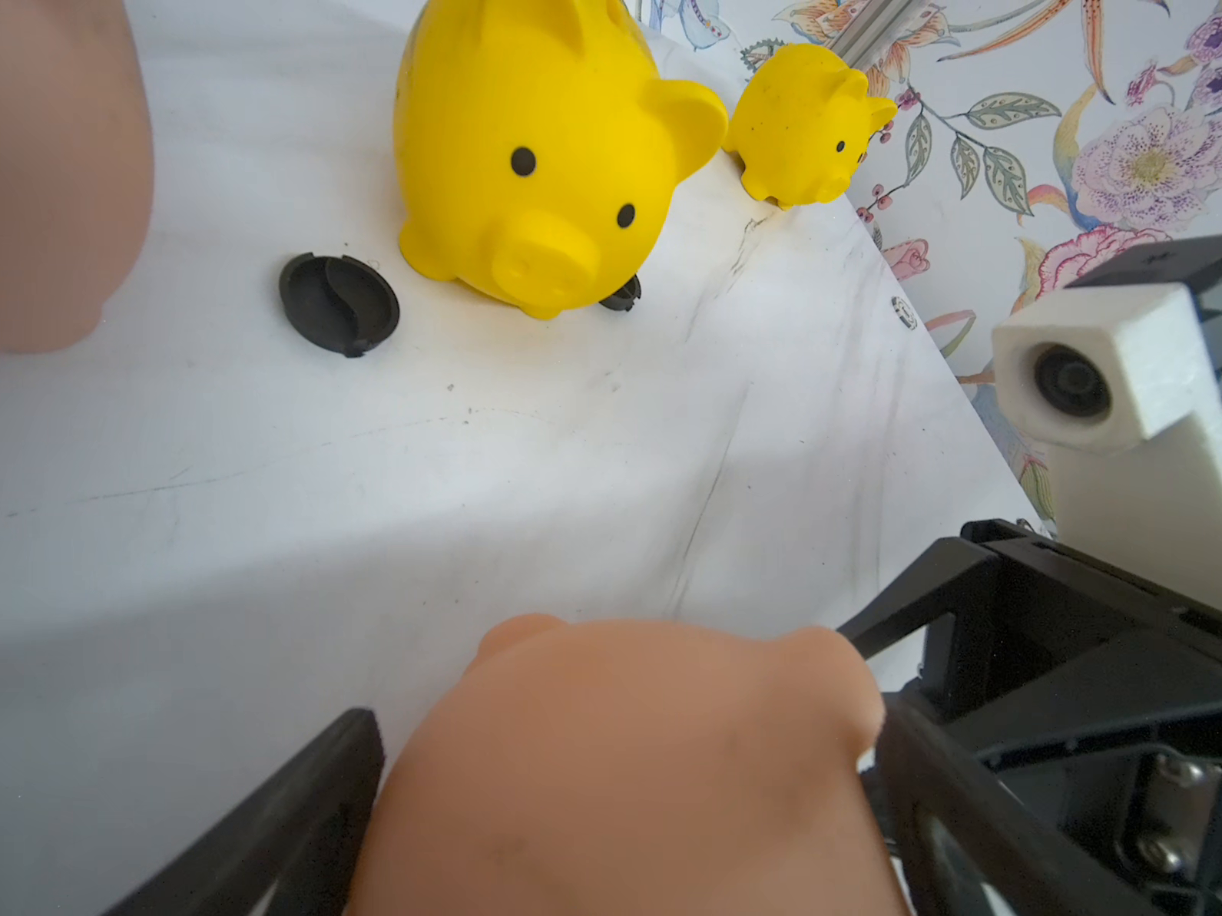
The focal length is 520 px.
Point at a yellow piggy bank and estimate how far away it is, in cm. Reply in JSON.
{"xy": [548, 142], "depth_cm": 15.0}
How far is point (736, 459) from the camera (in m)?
0.277
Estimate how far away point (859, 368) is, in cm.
43.5
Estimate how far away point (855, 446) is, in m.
0.369
